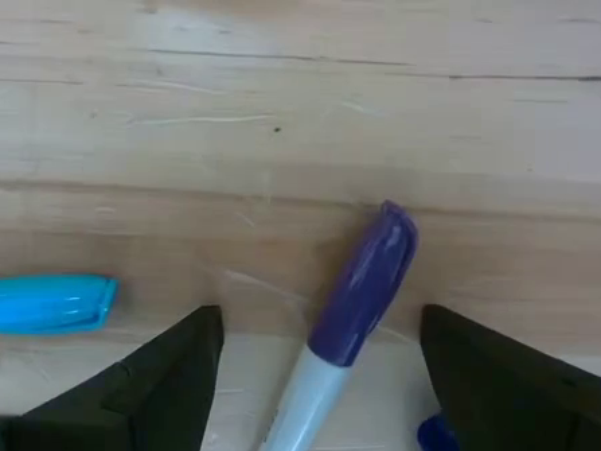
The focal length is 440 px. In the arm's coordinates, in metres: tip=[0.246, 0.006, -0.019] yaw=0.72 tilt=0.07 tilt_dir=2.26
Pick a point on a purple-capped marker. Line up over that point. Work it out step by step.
Purple-capped marker: at (374, 273)
Going straight down, the gripper lands at: (320, 319)
Error right in the picture ≈ 0.010 m
Error up in the picture ≈ 0.015 m
Picture right, in the arm's axes = (cos(yaw), sin(yaw)) = (cos(0.72), sin(0.72)) = (0.752, 0.659)
Picture up, in the arm's axes = (-sin(yaw), cos(yaw)) = (-0.659, 0.752)
Move = error right · picture right + error up · picture up = 0.010 · (0.752, 0.659) + 0.015 · (-0.659, 0.752) = (-0.002, 0.018) m
Goal = tip + move = (0.246, 0.006) + (-0.002, 0.018) = (0.244, 0.024) m
Length of the move = √((-0.002)² + 0.018²) = 0.018 m
Lined up before moving (within 0.02 m)? 0.018 < 0.02, so yes
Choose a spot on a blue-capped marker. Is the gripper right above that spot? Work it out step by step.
Blue-capped marker: at (30, 304)
Going straight down, the gripper lands at: (320, 319)
Error right in the picture ≈ -0.066 m
Error up in the picture ≈ 0.008 m
Picture right, in the arm's axes = (cos(yaw), sin(yaw)) = (cos(0.72), sin(0.72)) = (0.752, 0.659)
Picture up, in the arm's axes = (-sin(yaw), cos(yaw)) = (-0.659, 0.752)
Move = error right · picture right + error up · picture up = -0.066 · (0.752, 0.659) + 0.008 · (-0.659, 0.752) = (-0.055, -0.037) m
Goal = tip + move = (0.246, 0.006) + (-0.055, -0.037) = (0.191, -0.031) m
Length of the move = √((-0.055)² + (-0.037)²) = 0.066 m
Lined up (within 0.02 m)? 0.066 ≥ 0.02, so no
